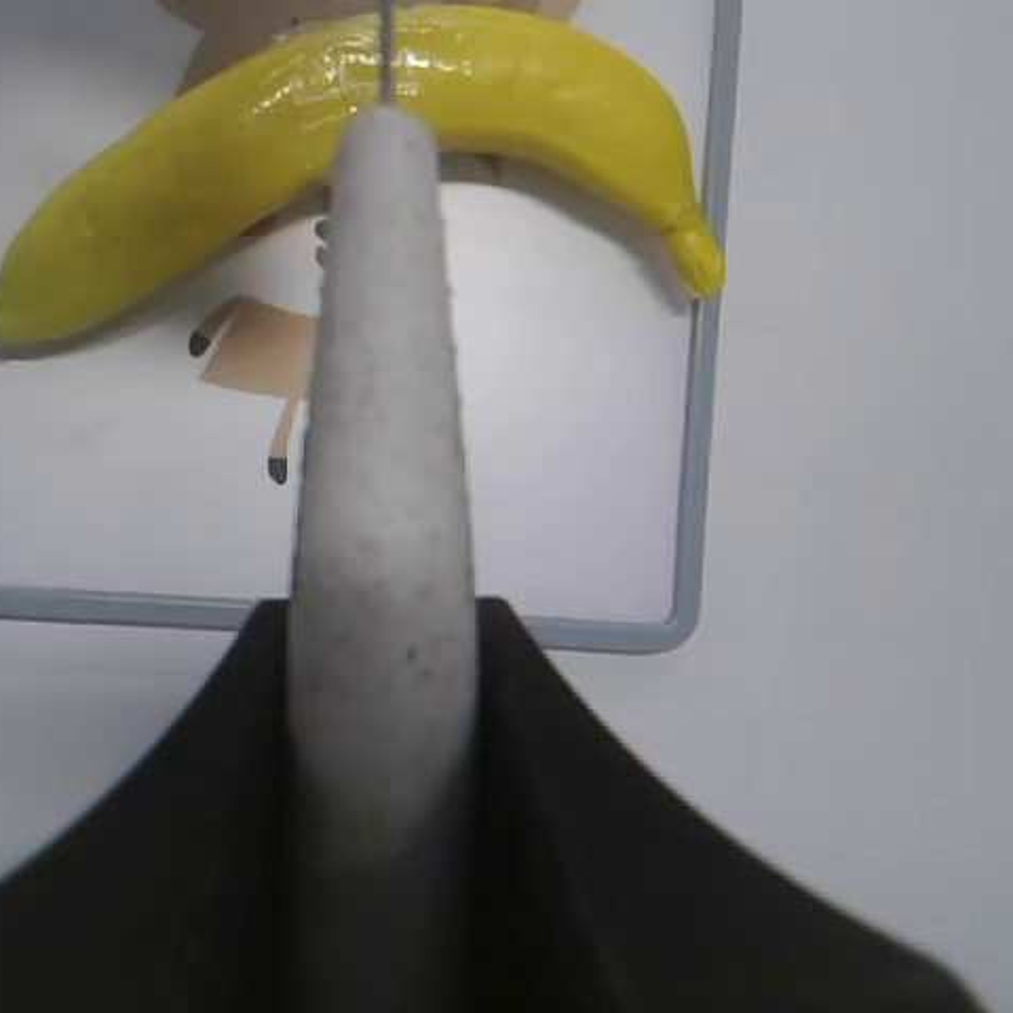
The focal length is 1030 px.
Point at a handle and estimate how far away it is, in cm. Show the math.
Location: (380, 423)
Opposite edges: (296, 558), (471, 558)
Size in the image = 471 - 296 = 175 px
Real size ≈ 1.6 cm
Depth = focal length · real size / size in the image = 1030 · 1.6 / 175 = 9.4 cm
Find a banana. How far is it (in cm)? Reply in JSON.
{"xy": [161, 190], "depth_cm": 24.2}
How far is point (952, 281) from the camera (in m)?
0.300
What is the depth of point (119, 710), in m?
0.276
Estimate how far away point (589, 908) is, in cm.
6.4
